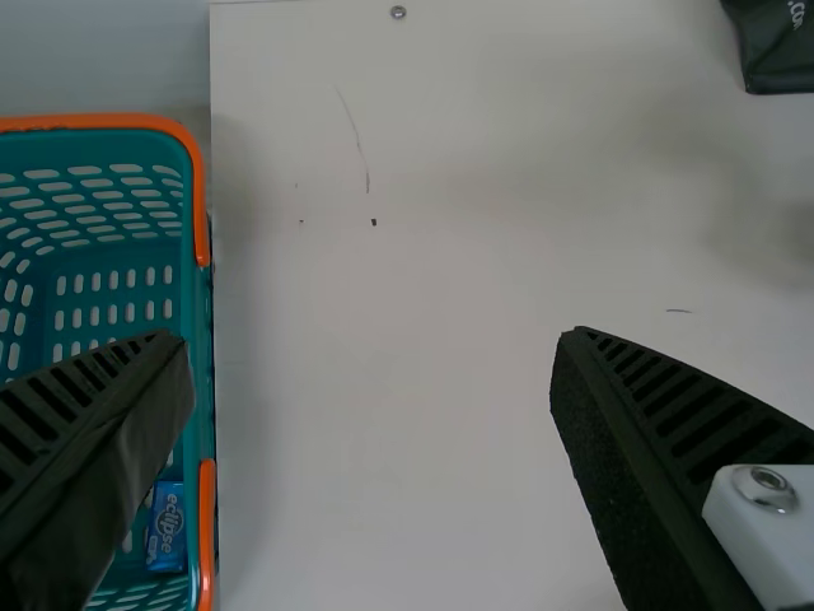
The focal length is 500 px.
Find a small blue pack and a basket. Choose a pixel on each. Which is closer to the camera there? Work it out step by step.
Small blue pack: pixel (165, 530), depth ≈ 44.0 cm
Basket: pixel (199, 306), depth ≈ 32.4 cm
Depths: 32.4 < 44.0
Answer: basket
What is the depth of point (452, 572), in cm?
33.8
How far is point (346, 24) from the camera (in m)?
0.451
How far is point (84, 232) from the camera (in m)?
0.484
